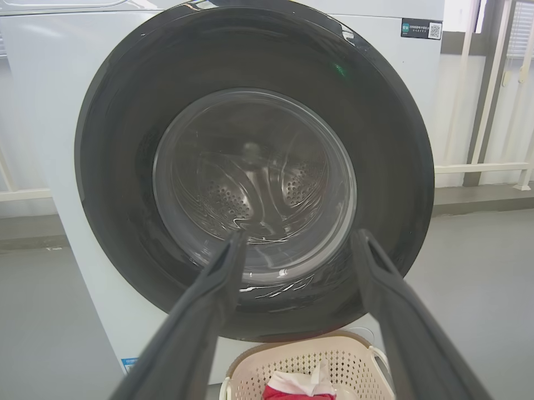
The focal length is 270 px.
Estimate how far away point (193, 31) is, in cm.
29.4
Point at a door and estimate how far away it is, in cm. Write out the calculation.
Pixel: (388, 166)
Edges: (75, 175), (432, 167)
Size in pixels = √((432 − 75)² + (175 − 167)²) = 357 px
Physical size ≈ 46.1 cm
Depth = focal length × physical size ÷ size in pixels = 270 × 46.1 ÷ 357 = 34.9 cm
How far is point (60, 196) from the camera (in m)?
0.39
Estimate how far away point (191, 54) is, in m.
0.31
